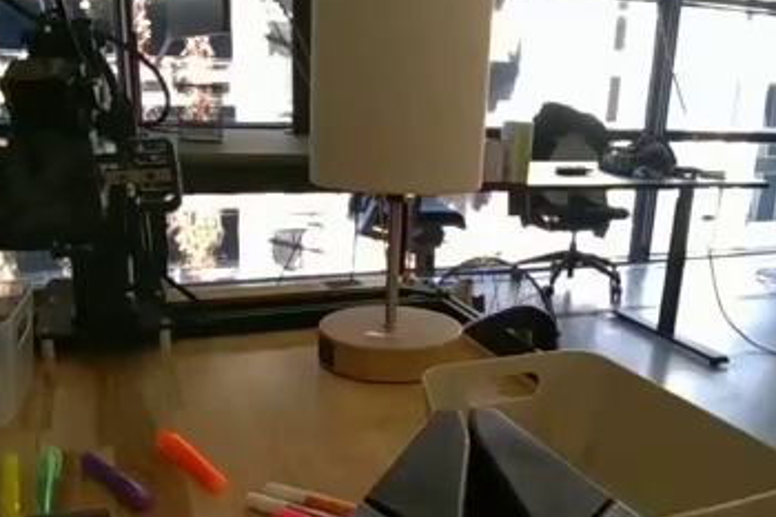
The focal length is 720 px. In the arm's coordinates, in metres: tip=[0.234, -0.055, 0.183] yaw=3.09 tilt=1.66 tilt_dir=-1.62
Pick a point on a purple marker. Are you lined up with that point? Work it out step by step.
Purple marker: at (127, 489)
Spot straight below the gripper: below the picture
Offset right in the picture ≈ -0.185 m
Offset up in the picture ≈ 0.303 m
Picture right, in the arm's axes = (cos(yaw), sin(yaw)) = (cos(3.09), sin(3.09)) = (-0.999, 0.052)
Picture up, in the arm's axes = (-sin(yaw), cos(yaw)) = (-0.052, -0.999)
Move = offset right · picture right + offset up · picture up = -0.185 · (-0.999, 0.052) + 0.303 · (-0.052, -0.999) = (0.169, -0.312) m
Target = tip + move = (0.234, -0.055) + (0.169, -0.312) = (0.403, -0.367) m
Distance to move = √(0.169² + (-0.312)²) = 0.355 m
Lined up (within 0.02 m)? 0.355 ≥ 0.02, so no
